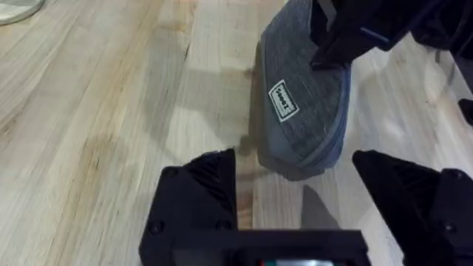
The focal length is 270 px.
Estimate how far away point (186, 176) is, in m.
0.130
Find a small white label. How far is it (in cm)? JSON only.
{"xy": [281, 99], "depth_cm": 25.0}
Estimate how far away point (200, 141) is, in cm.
27.8
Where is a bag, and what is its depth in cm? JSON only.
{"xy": [307, 111], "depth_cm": 23.0}
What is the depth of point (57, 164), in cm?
23.5
